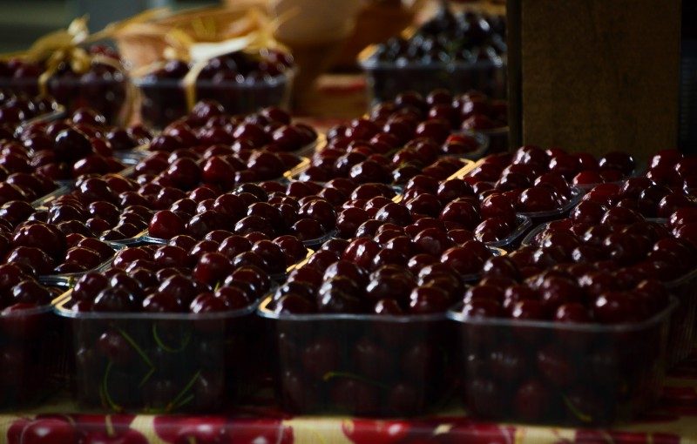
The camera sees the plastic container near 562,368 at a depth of 88.2 centimetres.
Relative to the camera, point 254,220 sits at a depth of 111.0 centimetres.
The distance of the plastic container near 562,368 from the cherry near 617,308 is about 4.3 centimetres.
